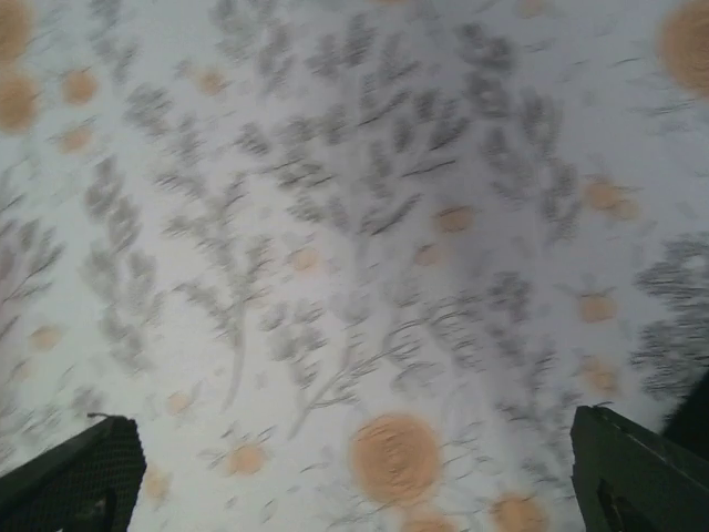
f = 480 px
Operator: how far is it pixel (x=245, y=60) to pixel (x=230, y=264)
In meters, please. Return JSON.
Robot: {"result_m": 0.097}
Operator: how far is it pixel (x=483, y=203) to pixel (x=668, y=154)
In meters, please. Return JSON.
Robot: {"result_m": 0.078}
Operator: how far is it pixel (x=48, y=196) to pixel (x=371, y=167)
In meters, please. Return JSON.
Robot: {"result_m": 0.162}
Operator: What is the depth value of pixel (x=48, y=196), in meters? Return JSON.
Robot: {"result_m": 0.234}
